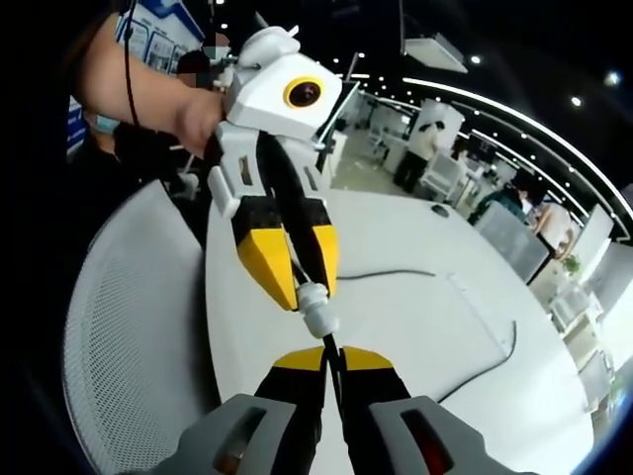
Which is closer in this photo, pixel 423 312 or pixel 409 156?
pixel 423 312

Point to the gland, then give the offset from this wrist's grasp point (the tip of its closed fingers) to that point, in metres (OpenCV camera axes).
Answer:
(318,315), offset (-0.008, -0.024, -0.014)

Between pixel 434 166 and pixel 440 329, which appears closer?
pixel 440 329

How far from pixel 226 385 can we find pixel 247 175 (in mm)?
248

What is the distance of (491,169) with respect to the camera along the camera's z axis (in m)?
2.987

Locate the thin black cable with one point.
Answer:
[334,345]

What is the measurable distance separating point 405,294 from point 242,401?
1.385 feet

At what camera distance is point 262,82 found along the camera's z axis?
0.310 feet

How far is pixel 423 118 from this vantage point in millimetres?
4183

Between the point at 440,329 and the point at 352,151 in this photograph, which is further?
the point at 352,151

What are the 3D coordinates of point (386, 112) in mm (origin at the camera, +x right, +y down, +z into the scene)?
(1542, -3445, 4435)

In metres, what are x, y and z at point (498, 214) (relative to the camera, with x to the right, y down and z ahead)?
(0.945, -0.175, 0.848)

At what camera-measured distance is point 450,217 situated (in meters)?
0.924

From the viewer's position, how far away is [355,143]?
4562mm

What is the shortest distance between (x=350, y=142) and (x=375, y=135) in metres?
0.650

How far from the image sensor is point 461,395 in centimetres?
24.6

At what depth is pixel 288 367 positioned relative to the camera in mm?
77

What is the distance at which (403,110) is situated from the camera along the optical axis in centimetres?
431.4

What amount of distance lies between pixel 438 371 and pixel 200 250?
1.651 ft
